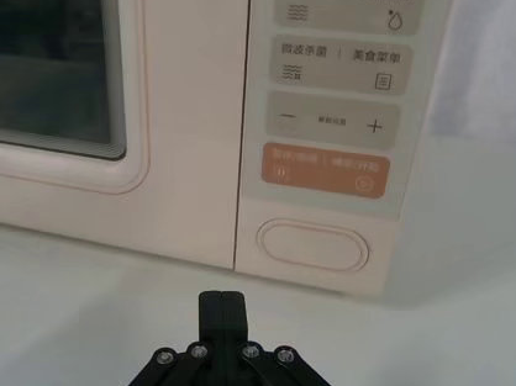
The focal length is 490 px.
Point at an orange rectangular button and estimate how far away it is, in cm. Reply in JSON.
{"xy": [326, 170], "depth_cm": 23.4}
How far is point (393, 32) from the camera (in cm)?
19.8
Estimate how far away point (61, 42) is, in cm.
25.1
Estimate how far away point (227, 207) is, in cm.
26.0
